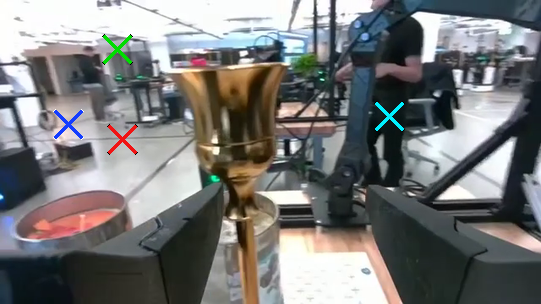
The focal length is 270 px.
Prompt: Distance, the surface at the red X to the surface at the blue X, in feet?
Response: 3.0

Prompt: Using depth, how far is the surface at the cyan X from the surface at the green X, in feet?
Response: 16.0

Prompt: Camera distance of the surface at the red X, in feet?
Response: 15.3

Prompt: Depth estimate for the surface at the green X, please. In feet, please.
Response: 15.8

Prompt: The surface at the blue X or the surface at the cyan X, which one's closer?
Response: surface at the cyan X

